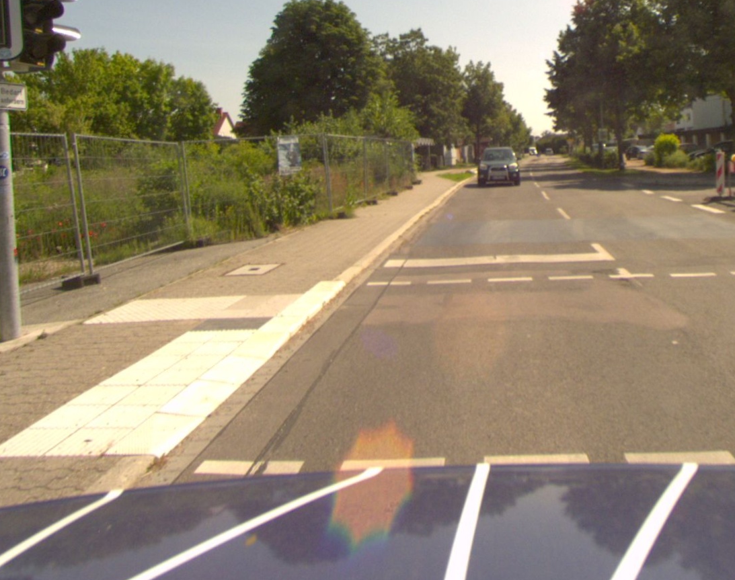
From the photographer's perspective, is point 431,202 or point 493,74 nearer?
point 431,202

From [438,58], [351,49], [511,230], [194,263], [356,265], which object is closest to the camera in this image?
[356,265]

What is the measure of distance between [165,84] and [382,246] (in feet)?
191

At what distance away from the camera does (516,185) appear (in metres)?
25.6

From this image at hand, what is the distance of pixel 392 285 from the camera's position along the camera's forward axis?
26.0 ft

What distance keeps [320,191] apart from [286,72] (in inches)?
1368

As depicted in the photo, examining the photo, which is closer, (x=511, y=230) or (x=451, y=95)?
(x=511, y=230)

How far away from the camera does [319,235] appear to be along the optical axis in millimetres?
12663

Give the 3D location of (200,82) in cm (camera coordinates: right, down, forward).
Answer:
(-1736, -2208, 6655)

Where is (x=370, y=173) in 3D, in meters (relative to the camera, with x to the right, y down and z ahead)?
(0.17, -3.50, 18.58)

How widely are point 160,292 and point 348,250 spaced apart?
3.27 m

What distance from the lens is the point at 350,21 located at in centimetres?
4799

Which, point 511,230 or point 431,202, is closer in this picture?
point 511,230

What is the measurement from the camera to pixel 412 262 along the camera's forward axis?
9132 millimetres

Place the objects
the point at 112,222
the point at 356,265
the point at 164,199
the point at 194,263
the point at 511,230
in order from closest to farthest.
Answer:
the point at 356,265
the point at 194,263
the point at 511,230
the point at 164,199
the point at 112,222

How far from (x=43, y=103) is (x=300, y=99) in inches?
815

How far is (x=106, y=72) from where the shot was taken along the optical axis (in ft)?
191

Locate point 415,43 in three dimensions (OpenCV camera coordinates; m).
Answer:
(4.66, -24.06, 57.57)

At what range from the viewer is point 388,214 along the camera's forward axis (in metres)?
16.2

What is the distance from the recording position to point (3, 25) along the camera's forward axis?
5.33 meters

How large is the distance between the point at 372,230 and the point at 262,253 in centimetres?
295

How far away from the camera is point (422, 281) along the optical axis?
8030 millimetres

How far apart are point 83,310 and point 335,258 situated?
3.40 meters
